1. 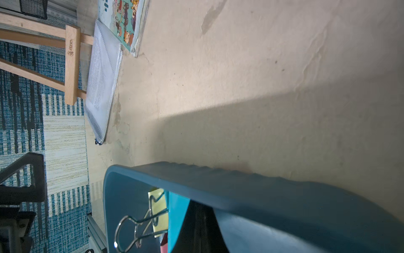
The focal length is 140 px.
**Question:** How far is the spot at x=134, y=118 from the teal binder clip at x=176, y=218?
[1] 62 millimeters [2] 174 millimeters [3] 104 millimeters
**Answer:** 2

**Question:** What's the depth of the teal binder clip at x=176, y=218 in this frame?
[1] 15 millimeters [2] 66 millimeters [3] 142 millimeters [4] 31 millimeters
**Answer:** 3

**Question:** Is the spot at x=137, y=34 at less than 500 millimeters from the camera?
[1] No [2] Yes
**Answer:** 2

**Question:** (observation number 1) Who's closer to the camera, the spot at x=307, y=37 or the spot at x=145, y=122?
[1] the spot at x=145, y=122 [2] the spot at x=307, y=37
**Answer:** 2

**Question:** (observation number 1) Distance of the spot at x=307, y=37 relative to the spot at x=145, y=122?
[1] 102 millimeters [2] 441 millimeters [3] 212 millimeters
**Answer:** 3

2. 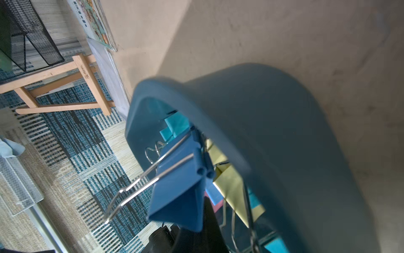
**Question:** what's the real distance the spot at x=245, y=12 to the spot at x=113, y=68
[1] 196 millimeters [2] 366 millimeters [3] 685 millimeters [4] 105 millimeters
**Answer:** 2

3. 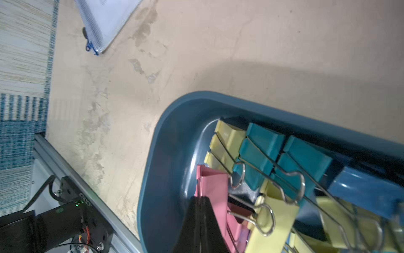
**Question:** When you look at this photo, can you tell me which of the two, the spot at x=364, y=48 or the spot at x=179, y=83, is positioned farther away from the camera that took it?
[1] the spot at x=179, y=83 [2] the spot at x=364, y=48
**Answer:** 1

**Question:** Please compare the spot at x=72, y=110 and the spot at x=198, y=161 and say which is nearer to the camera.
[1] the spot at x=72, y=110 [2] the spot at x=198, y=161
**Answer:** 2

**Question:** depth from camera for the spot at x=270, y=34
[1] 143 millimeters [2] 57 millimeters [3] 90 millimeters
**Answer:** 1

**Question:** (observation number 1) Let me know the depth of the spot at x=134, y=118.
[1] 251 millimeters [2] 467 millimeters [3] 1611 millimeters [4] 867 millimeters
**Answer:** 1

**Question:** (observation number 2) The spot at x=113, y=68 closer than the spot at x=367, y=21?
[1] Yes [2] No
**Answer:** 2

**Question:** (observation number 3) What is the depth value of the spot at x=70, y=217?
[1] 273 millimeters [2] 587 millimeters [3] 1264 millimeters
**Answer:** 1

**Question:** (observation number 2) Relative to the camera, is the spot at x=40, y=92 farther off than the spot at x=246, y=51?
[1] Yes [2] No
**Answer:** 1

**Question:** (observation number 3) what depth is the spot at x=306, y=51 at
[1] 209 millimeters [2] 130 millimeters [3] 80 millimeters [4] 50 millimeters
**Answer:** 2

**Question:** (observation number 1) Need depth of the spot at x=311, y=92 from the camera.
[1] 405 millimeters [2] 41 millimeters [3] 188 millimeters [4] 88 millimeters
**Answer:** 4

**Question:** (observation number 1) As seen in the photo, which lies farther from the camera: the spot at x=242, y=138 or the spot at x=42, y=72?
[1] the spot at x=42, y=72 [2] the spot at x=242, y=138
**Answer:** 1

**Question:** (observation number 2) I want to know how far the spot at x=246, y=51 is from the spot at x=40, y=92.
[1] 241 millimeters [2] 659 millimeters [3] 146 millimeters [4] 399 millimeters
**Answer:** 2

